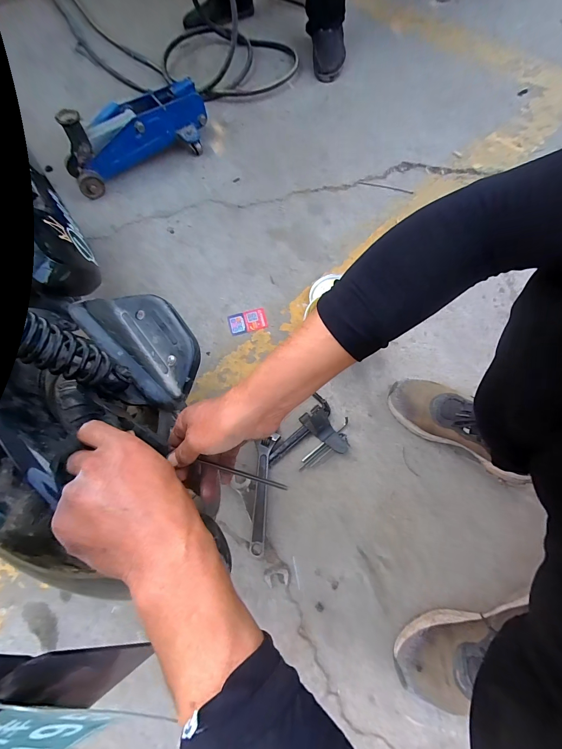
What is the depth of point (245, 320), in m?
0.725
